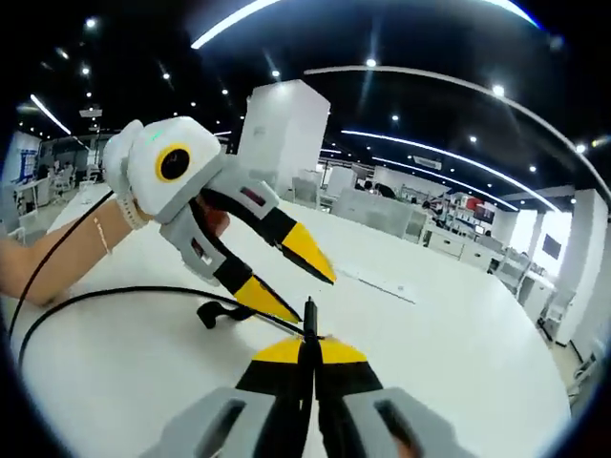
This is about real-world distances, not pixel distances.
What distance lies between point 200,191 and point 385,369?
0.794ft

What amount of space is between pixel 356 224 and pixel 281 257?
61.6 centimetres

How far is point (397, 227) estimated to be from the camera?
0.912 metres

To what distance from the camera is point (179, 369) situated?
0.384 feet

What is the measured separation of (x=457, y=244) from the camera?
168.1 cm

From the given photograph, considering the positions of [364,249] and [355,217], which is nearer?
[364,249]

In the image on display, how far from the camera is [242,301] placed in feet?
0.411

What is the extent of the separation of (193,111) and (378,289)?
20.028ft

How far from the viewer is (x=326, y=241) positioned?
0.561 metres

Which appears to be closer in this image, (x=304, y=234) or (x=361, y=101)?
(x=304, y=234)

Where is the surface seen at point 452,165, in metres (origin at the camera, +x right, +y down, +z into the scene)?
(4.006, -2.182, 4.226)

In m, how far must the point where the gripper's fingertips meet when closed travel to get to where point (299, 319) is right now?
0.018

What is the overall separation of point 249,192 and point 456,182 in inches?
243.79

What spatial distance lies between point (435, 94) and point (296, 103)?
2246 millimetres

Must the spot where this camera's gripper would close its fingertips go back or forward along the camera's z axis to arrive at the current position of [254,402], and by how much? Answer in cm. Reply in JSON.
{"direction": "back", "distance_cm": 8.0}

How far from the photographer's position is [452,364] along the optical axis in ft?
0.556

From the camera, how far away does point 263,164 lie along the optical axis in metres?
2.823

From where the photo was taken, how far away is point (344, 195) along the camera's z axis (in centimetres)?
112.6

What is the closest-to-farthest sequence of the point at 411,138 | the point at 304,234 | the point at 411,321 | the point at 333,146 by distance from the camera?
the point at 304,234 → the point at 411,321 → the point at 411,138 → the point at 333,146

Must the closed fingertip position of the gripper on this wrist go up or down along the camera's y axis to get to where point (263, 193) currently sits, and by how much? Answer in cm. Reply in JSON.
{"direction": "up", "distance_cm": 9.3}

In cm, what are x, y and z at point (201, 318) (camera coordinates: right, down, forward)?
(-10.4, 7.3, 16.8)

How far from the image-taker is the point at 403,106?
2803 millimetres

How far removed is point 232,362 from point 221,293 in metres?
0.110

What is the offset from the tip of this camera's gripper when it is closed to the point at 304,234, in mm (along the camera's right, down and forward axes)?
(-14, -62, 10)

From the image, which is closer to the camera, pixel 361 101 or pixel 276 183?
pixel 276 183

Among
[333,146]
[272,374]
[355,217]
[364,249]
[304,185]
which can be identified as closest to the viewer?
[272,374]

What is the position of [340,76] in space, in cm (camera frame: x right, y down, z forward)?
(54.6, -283.6, 249.9)
